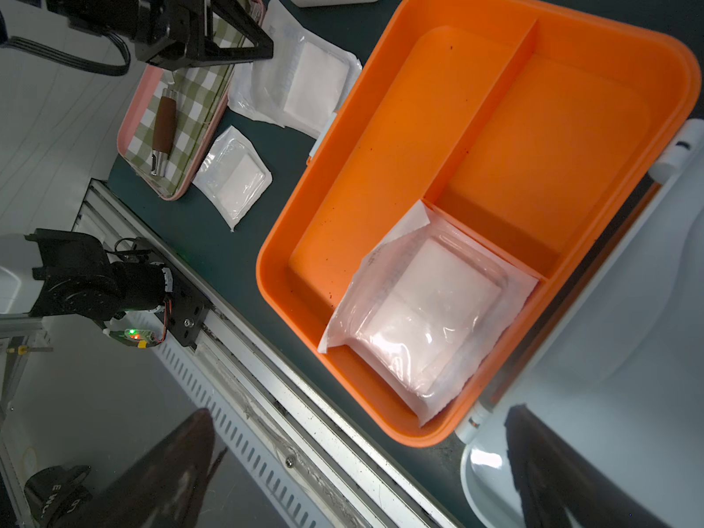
### please estimate depth for the spot at 358,218
No need to be exact. Tell me briefly.
Approximately 9 in.

### please estimate depth for the spot at 440,193
No need to be exact. Tell me briefly.
Approximately 8 in.

### please estimate depth for the spot at 431,75
No need to be exact. Tell me briefly.
Approximately 8 in.

### please estimate depth for the spot at 248,198
No need to be exact. Tell me briefly.
Approximately 15 in.

### please estimate depth for the spot at 541,119
No need to be exact. Tell me briefly.
Approximately 7 in.

